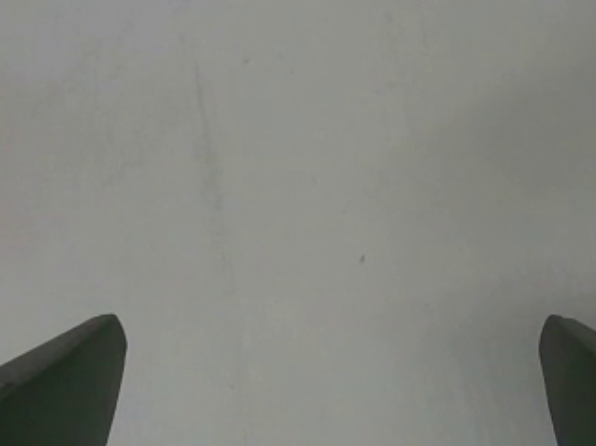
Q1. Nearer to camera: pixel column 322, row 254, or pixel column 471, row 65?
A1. pixel column 471, row 65

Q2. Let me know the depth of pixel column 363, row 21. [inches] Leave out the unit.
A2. 11.0

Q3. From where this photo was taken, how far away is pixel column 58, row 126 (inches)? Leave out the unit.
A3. 18.9

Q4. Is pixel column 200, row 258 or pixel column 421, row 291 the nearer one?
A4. pixel column 421, row 291

